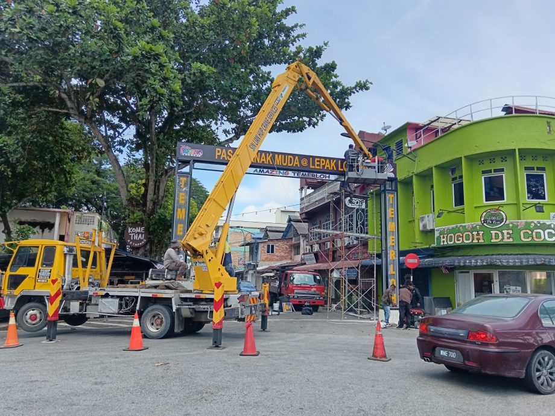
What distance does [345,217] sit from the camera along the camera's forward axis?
28.8 m

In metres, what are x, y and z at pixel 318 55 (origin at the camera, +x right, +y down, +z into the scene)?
(1.81, -6.79, 20.33)

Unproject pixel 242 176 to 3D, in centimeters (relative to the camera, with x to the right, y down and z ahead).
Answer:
(-97, -85, 1258)

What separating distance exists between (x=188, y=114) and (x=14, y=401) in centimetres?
1582

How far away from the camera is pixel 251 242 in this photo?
51.4m

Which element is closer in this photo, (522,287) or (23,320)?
(23,320)

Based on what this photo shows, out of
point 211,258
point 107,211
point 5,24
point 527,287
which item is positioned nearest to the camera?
point 211,258

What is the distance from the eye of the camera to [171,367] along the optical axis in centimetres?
766

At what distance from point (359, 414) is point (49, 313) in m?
8.63

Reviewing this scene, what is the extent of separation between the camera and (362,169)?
19188mm

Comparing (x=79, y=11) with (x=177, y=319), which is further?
(x=79, y=11)

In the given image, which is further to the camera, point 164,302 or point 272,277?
point 272,277

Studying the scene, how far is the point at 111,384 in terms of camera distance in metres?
6.49

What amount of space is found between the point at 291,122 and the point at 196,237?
38.5ft

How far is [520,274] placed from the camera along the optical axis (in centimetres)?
1747

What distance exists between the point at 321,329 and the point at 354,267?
11.5 m

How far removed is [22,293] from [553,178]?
18911mm

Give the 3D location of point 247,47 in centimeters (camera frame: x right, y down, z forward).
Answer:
(-117, -629, 1791)

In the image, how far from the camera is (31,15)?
544 inches

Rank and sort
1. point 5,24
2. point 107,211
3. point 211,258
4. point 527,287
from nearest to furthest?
point 211,258 < point 5,24 < point 527,287 < point 107,211

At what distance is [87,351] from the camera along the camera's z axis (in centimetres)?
940

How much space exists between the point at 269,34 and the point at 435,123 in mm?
10596

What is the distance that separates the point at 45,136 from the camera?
64.2 feet
